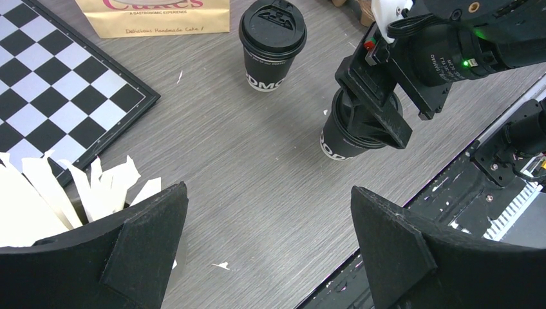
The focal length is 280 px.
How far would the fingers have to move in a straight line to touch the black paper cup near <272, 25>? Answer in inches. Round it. Approximately 11 in.
